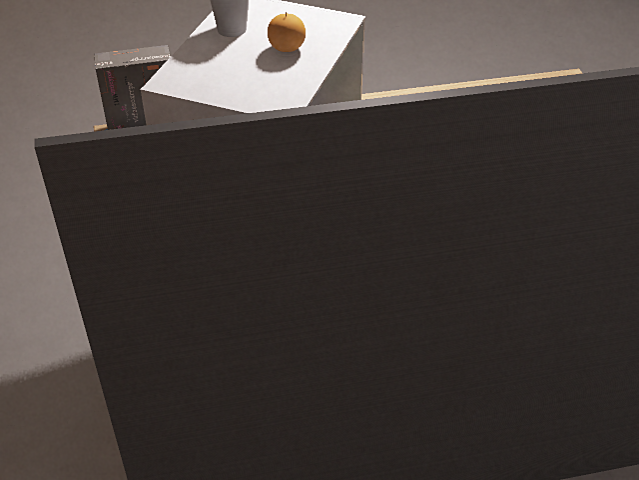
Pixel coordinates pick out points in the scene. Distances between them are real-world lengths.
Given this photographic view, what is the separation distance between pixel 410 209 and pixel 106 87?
2.810 ft

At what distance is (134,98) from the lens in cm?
196.9

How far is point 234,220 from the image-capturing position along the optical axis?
1.367 metres

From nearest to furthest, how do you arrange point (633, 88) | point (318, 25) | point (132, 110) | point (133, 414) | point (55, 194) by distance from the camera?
point (55, 194)
point (633, 88)
point (133, 414)
point (318, 25)
point (132, 110)

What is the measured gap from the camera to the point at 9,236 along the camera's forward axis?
9.349 ft

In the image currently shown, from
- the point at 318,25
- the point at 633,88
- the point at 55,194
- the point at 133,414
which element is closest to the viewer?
the point at 55,194

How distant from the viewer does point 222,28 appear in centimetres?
178.0

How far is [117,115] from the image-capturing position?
78.31 inches

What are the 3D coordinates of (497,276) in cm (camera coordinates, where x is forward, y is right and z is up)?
(159.9, 33.1, -6.8)

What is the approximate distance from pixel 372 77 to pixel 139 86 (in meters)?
1.747

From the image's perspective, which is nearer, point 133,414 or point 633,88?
point 633,88

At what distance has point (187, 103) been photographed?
1631 mm

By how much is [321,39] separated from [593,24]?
2.480 metres

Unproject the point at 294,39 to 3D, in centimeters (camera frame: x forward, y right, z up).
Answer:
(170.5, -5.0, 39.7)

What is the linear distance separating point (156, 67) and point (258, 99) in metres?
0.409

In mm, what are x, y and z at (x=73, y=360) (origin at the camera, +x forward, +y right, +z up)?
(2476, -709, -346)

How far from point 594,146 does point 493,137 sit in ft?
0.620

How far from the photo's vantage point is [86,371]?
8.031 ft

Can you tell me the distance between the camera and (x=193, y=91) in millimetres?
1646

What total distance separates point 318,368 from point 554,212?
0.537 m

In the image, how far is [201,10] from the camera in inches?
155.26

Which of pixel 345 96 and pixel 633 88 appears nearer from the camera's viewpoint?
pixel 633 88
